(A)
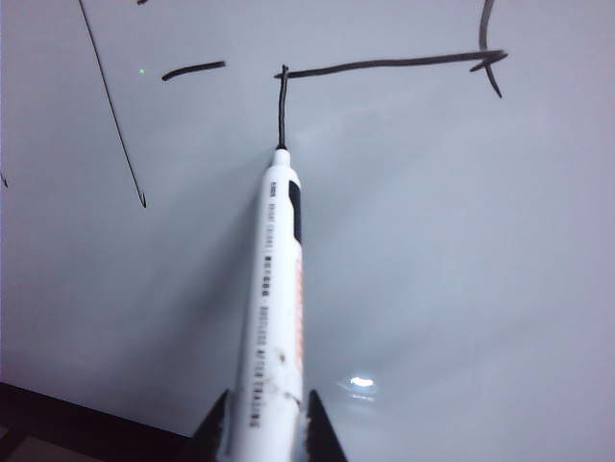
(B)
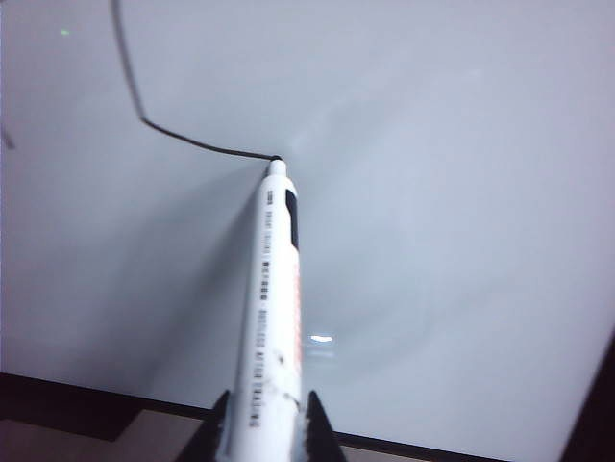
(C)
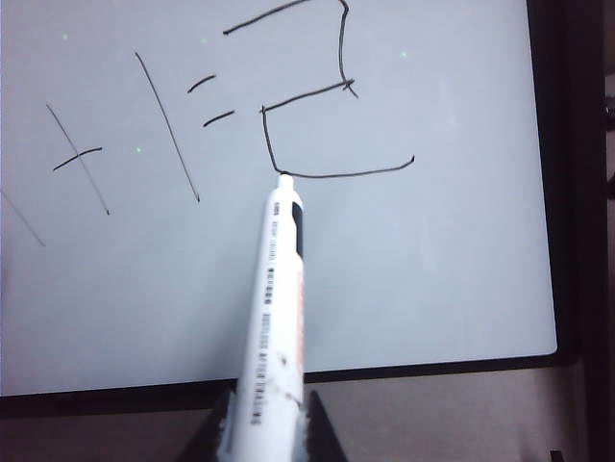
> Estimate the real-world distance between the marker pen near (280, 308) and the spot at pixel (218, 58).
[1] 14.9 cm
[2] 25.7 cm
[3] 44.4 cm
2
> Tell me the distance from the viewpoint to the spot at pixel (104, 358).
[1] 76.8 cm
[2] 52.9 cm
2
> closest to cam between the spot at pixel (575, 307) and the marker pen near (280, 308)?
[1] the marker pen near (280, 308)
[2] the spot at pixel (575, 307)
1
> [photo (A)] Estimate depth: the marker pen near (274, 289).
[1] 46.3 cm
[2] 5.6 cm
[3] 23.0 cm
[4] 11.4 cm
4
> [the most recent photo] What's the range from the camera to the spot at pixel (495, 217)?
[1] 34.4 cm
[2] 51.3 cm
1
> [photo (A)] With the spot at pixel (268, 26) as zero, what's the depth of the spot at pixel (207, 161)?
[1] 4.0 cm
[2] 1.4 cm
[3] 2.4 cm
1
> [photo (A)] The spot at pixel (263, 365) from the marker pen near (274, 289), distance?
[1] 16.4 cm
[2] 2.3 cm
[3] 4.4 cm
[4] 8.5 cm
2
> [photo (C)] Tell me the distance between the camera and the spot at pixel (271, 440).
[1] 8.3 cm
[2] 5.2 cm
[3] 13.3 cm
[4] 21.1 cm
1
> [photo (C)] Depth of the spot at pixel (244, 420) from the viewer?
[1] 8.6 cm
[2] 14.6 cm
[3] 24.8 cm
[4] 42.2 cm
1
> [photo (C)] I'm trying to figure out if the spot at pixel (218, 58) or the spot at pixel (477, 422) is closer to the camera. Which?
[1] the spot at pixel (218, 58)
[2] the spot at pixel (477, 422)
1
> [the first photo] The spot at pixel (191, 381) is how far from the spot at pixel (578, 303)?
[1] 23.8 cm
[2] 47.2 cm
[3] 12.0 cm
1
